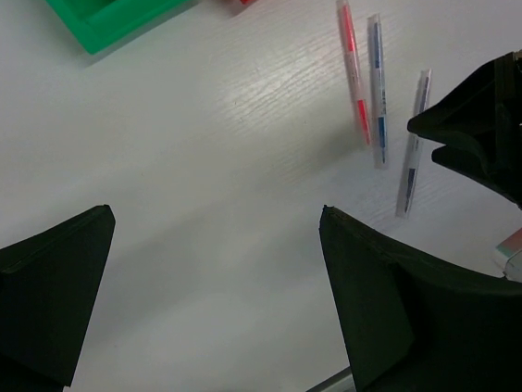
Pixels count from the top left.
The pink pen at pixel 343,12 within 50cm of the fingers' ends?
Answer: Yes.
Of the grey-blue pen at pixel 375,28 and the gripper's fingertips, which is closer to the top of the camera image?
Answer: The grey-blue pen at pixel 375,28.
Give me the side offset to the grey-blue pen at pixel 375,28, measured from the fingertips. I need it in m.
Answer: right by 0.155
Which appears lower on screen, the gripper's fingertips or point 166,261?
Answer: Point 166,261.
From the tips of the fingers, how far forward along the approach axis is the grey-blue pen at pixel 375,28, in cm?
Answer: 25.7
